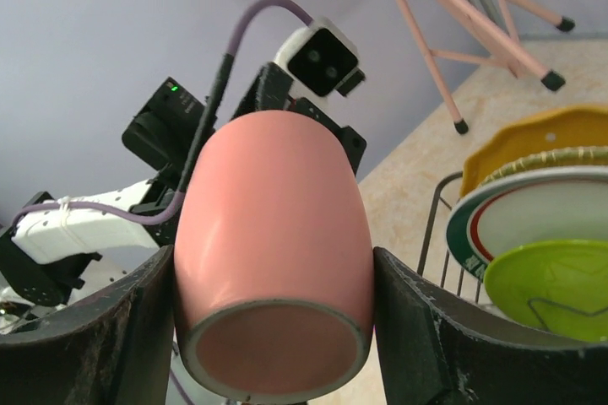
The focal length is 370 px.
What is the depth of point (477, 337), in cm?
6.5
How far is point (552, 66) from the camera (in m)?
0.604
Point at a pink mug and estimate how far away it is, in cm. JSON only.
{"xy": [275, 265], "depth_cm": 10.3}
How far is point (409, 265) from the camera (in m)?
0.555
